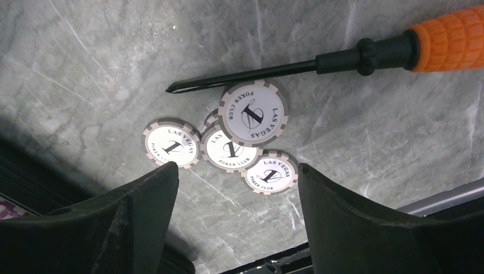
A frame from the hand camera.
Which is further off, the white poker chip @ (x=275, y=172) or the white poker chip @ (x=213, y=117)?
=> the white poker chip @ (x=275, y=172)
